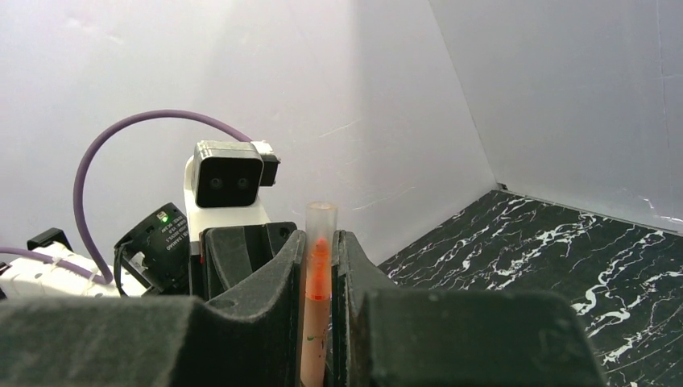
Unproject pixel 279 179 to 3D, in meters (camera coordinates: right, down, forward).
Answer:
(-0.137, -0.039, 0.761)

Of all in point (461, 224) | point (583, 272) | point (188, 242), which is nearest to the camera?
point (188, 242)

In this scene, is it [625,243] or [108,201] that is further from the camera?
[108,201]

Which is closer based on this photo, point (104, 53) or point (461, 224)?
point (104, 53)

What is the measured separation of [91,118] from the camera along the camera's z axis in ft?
2.10

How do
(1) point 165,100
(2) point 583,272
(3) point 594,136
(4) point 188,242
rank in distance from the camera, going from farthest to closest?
1. (1) point 165,100
2. (3) point 594,136
3. (2) point 583,272
4. (4) point 188,242

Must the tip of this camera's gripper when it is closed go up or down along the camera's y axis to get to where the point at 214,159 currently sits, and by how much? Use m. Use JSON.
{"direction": "up", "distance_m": 0.041}

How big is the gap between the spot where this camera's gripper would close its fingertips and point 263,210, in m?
0.12

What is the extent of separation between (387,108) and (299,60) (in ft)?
0.73

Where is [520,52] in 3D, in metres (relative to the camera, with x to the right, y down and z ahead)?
(0.335, -0.270, 0.648)

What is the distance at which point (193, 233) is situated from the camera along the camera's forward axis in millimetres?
226

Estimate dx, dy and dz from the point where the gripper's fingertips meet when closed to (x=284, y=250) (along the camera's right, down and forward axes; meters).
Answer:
(-0.010, 0.000, -0.035)

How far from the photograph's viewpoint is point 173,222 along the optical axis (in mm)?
276

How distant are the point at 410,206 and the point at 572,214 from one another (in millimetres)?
339

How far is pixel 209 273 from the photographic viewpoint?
207mm

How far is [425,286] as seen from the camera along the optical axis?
27.03 inches

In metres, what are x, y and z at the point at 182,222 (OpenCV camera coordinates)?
(-0.129, 0.020, 0.281)

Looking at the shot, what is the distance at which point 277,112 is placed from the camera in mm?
733

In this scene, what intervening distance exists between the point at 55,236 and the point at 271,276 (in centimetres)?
45.8

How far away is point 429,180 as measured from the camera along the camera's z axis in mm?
868

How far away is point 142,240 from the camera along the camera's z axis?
265 millimetres

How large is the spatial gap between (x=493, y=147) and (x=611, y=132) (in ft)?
0.97

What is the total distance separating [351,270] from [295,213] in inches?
27.54

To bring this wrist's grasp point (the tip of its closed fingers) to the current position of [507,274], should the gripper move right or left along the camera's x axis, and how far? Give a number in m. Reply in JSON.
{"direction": "right", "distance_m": 0.299}

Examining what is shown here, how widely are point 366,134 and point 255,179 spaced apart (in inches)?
22.96

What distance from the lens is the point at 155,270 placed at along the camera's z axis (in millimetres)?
268

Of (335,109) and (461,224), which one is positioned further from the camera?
(461,224)
